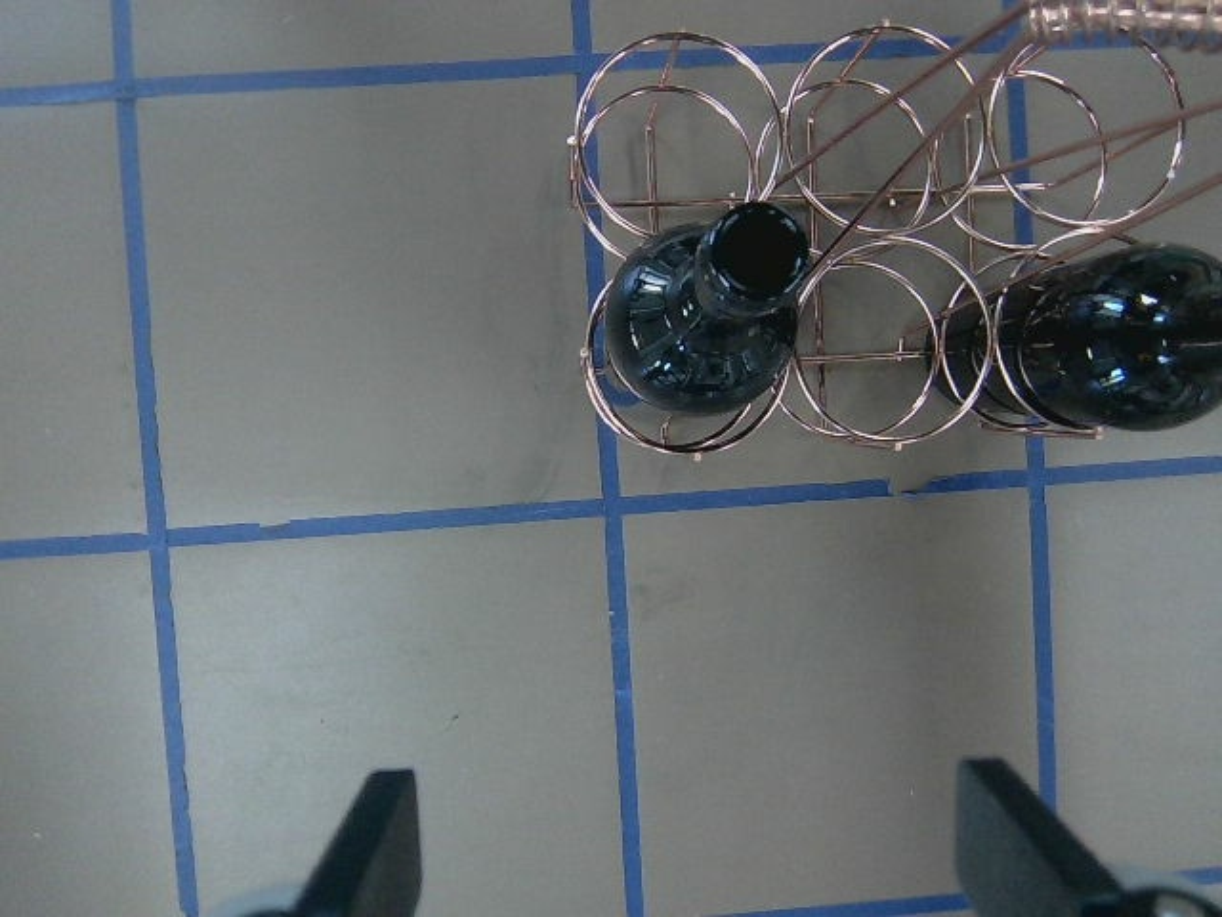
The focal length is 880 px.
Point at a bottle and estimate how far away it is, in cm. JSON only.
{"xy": [684, 316], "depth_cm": 30.0}
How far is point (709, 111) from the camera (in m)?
0.47
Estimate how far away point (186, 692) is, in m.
0.48
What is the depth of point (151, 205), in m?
0.47
